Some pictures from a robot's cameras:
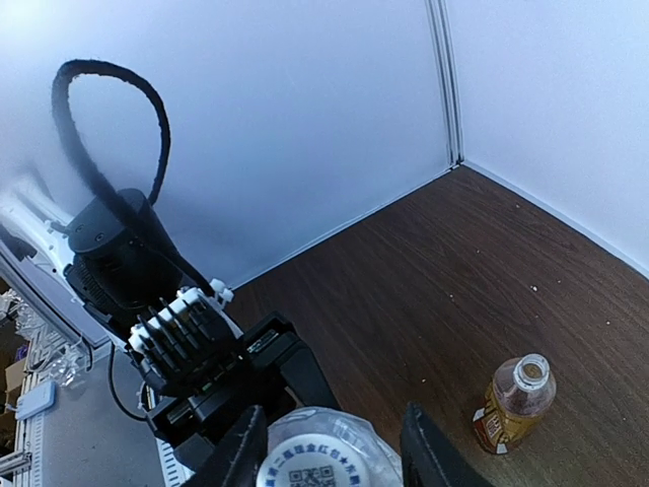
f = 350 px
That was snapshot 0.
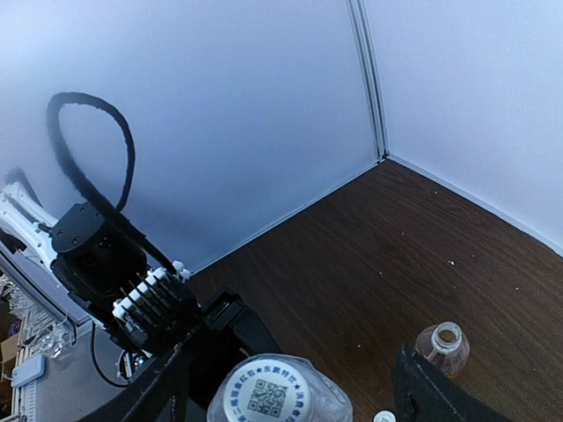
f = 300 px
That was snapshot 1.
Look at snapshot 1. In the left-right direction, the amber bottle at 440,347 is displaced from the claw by 5.9 in right.
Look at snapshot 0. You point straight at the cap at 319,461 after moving 0.2 in left and 1.0 in down.
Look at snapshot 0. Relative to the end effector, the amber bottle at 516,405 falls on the right.
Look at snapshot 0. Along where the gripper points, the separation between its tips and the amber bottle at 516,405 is 4.2 in.
